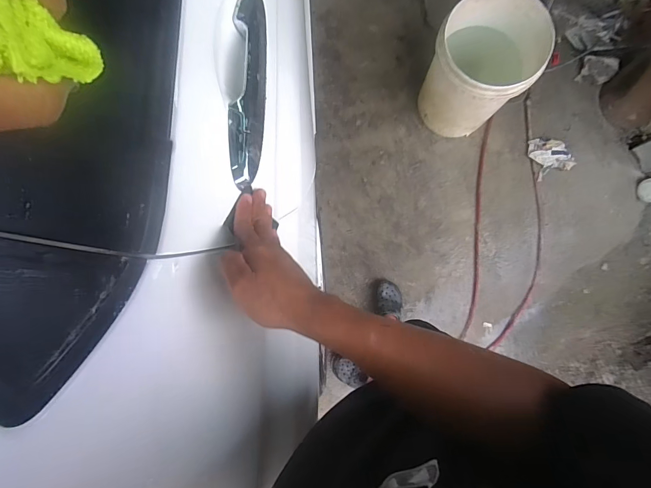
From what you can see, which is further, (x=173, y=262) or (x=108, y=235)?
(x=173, y=262)

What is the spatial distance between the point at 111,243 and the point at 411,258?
120.7 centimetres

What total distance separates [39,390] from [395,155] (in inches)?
54.04

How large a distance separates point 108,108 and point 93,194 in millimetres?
82

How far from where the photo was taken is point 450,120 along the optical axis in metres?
1.29

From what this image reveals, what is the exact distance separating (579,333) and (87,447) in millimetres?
1632

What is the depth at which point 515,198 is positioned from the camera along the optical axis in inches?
55.34

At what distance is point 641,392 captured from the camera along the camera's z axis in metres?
1.38

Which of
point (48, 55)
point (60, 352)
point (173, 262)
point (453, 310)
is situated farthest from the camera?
point (453, 310)

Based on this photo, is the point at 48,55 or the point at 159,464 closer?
the point at 48,55

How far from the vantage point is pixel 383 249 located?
1.39m

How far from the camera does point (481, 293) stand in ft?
4.63

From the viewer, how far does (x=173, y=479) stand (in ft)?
0.98

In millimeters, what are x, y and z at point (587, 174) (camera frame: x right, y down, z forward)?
(978, -259, 1412)

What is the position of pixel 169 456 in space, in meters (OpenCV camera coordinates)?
(-0.135, 0.185, 0.301)

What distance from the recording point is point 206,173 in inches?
14.78

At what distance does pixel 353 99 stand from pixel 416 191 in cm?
43.9

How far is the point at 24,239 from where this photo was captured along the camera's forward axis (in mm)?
228

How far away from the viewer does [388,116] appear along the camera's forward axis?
4.808 ft

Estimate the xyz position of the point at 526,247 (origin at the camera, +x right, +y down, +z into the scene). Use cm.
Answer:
(74.0, 1.6, 136.8)

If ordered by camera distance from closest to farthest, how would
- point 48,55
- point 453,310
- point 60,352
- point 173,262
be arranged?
point 48,55 → point 60,352 → point 173,262 → point 453,310

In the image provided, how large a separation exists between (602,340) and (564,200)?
55.9cm

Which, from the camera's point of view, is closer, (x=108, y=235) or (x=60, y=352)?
(x=60, y=352)
